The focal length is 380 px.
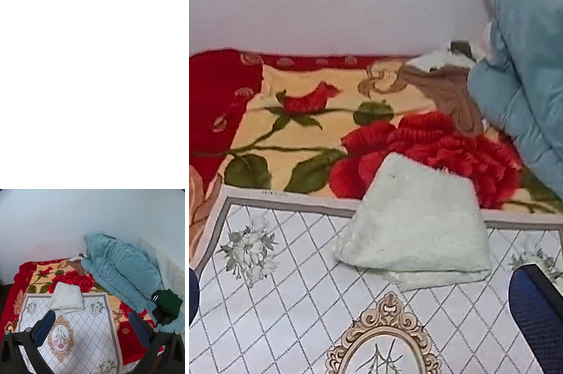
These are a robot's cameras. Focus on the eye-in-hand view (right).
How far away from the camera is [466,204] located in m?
0.76

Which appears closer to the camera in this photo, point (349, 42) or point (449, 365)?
point (449, 365)

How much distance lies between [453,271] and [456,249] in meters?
0.05

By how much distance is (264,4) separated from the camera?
1118 millimetres

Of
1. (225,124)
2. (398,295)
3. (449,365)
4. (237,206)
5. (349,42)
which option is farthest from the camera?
(349,42)

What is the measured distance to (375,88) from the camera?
1136 mm

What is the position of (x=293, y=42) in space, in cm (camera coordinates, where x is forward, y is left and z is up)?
(123.0, 28.6, 50.2)

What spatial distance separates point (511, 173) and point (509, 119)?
0.15m

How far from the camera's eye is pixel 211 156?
3.029 feet

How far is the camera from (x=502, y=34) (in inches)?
37.33

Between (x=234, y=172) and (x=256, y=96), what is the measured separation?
0.31 m

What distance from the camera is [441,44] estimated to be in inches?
48.56

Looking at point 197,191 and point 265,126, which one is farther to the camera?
point 265,126

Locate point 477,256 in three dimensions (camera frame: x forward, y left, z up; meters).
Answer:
(0.699, -0.194, -0.134)

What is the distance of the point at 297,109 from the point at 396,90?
0.31 meters

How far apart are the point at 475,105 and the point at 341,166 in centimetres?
41.9

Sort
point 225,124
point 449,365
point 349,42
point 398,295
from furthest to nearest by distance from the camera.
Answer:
1. point 349,42
2. point 225,124
3. point 398,295
4. point 449,365

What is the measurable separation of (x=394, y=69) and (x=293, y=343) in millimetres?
902

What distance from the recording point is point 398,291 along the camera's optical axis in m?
0.70

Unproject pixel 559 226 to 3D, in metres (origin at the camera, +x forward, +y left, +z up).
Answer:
(0.808, -0.428, -0.100)

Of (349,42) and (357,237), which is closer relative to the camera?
(357,237)

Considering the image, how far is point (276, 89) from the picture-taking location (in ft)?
3.67

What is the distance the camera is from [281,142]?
38.25 inches
